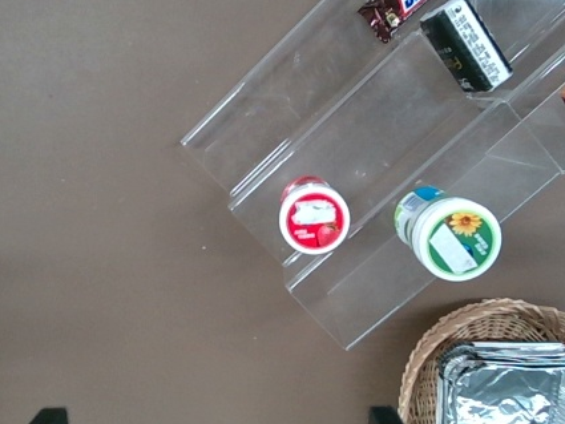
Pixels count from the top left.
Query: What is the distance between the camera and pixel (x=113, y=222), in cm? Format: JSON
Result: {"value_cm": 57.4}
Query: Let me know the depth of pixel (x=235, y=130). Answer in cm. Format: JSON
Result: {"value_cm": 55.8}
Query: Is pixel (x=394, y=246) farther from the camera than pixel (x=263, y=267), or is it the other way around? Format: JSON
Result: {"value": "pixel (x=263, y=267)"}
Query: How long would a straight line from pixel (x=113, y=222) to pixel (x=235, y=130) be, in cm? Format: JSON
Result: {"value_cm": 17.4}
